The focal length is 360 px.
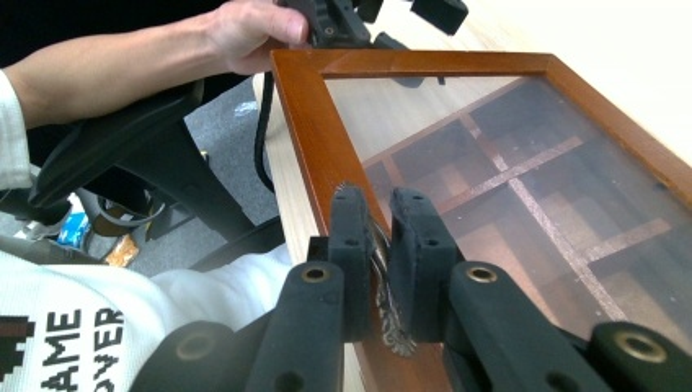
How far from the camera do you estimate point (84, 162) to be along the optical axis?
394 millimetres

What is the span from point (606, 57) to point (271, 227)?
0.42m

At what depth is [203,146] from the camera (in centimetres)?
172.5

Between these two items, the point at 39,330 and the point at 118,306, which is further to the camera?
the point at 118,306

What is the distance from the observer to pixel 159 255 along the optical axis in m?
1.47

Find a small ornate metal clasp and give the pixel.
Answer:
(392, 322)

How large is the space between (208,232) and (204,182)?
1.02 metres

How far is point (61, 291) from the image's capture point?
0.33 metres

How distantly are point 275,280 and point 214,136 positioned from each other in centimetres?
151.8

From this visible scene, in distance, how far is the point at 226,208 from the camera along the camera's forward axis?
518mm

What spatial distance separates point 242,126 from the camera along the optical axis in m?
1.67

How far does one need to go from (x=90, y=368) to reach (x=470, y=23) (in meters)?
0.49

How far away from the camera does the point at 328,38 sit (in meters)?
0.23

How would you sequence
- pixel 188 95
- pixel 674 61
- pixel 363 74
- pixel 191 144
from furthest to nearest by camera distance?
pixel 191 144, pixel 188 95, pixel 674 61, pixel 363 74

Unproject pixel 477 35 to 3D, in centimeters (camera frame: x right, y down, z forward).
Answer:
(13.9, -16.9, 37.2)

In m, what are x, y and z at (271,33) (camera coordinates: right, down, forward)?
(-0.056, -0.124, 0.271)

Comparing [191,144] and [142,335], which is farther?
[191,144]

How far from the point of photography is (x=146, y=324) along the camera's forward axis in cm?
32.8
